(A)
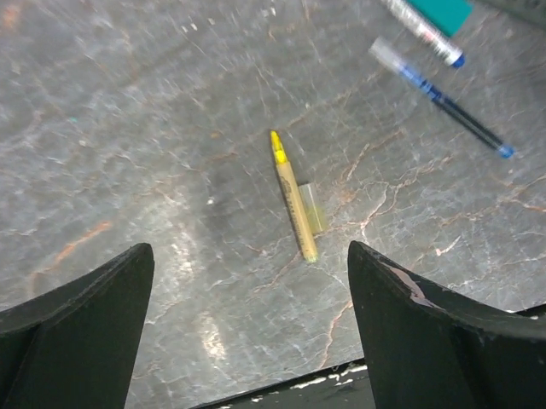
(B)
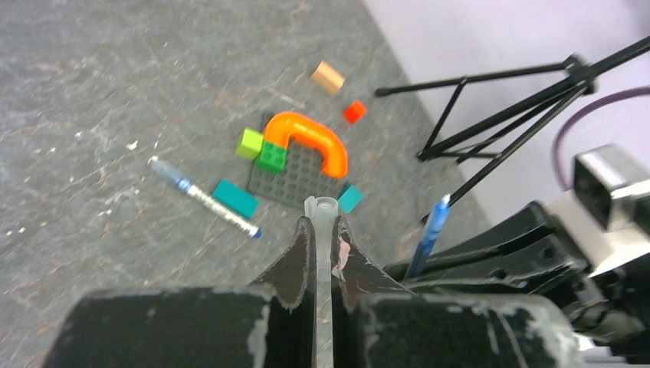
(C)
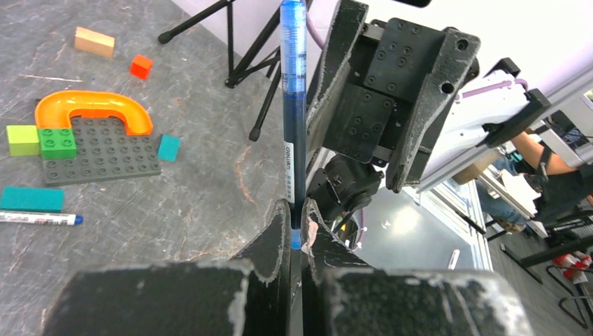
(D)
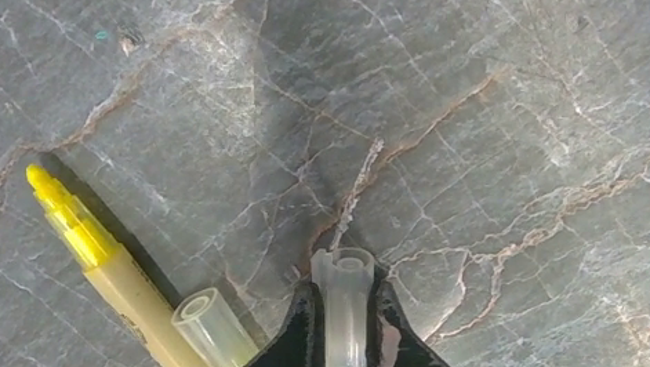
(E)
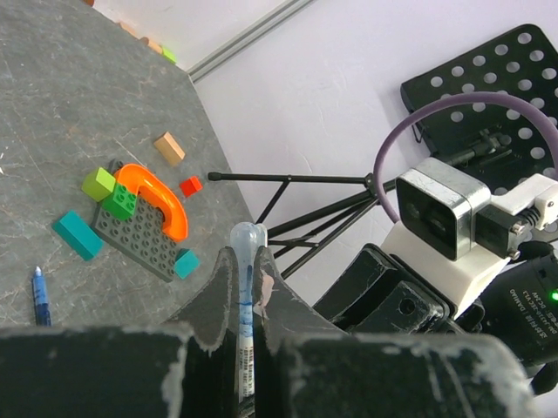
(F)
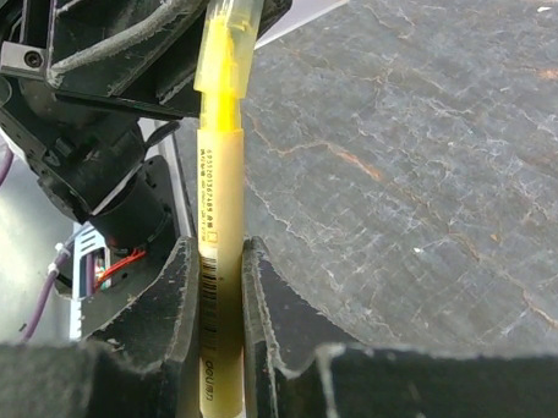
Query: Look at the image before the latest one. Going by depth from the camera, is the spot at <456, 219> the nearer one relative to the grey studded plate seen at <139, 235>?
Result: Yes.
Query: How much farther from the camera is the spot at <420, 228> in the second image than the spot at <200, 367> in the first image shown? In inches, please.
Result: 10.5 inches.
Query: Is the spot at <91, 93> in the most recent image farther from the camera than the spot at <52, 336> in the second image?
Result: No.
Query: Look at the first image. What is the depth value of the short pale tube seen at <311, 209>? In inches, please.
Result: 11.2 inches.
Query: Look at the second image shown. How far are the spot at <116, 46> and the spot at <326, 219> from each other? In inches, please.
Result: 15.0 inches.
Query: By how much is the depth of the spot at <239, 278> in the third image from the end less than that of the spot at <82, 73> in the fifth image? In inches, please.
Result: 14.6 inches.
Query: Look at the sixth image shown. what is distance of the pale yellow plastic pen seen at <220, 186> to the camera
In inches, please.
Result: 4.8 inches.
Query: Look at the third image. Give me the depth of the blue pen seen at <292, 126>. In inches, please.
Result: 4.9 inches.
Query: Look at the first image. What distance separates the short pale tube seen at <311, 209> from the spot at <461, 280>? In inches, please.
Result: 5.6 inches.
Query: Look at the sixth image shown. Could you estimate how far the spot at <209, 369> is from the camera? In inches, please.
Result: 5.0 inches.
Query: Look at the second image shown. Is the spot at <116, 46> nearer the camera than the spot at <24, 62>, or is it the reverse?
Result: The spot at <24, 62>.
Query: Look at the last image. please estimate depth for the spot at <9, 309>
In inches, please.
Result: 19.7 inches.
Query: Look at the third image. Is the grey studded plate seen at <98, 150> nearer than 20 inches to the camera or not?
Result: Yes.
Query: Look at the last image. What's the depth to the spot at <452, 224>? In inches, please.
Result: 15.5 inches.
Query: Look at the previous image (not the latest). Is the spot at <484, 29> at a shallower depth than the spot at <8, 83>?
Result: No.
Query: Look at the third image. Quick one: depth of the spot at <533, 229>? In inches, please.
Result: 137.1 inches.
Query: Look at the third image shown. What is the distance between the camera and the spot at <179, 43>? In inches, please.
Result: 24.3 inches.
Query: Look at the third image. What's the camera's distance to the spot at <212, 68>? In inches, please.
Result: 25.0 inches.
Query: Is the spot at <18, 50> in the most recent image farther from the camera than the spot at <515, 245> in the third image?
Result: No.
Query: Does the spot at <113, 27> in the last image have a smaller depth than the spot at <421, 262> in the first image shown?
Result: Yes.
